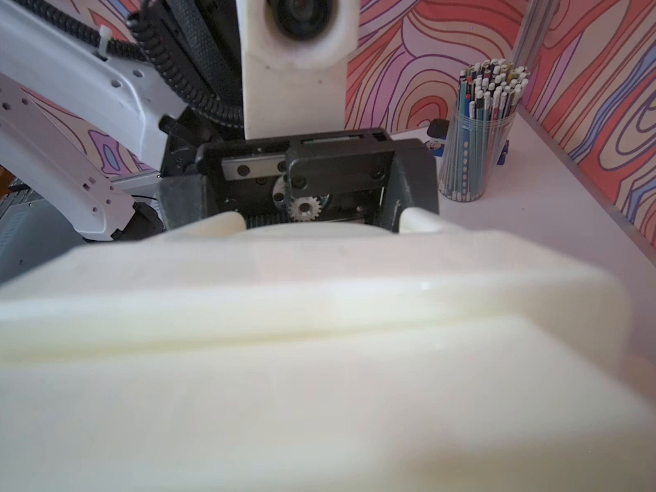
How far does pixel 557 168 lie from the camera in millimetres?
513

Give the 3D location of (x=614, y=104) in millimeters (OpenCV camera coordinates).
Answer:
(449, -206, 421)

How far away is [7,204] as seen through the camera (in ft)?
2.24

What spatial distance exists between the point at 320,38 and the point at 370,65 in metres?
0.54

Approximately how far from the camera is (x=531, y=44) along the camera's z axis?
0.54 meters

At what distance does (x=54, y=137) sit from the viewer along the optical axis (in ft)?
0.99

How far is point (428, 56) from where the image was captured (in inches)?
22.39

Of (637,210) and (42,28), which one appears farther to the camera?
(637,210)

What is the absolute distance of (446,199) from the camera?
504 mm

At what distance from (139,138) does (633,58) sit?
640 mm

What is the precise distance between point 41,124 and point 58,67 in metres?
0.14

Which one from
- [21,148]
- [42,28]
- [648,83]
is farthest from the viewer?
[648,83]

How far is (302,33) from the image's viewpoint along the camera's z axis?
0.10 metres

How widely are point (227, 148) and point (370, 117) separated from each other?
592mm

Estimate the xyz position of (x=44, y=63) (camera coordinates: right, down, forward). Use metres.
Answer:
(-0.200, -0.121, 0.198)

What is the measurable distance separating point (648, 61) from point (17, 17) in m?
0.68

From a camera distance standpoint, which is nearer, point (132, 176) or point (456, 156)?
point (456, 156)

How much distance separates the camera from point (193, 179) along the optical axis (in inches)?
4.58

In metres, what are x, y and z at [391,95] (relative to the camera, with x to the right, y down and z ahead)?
(0.143, -0.316, 0.616)

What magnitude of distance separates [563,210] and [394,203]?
500 millimetres

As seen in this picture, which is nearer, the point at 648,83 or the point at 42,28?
the point at 42,28

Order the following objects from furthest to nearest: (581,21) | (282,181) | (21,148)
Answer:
(581,21)
(21,148)
(282,181)

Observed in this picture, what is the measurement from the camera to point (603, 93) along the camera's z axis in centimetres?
43.5
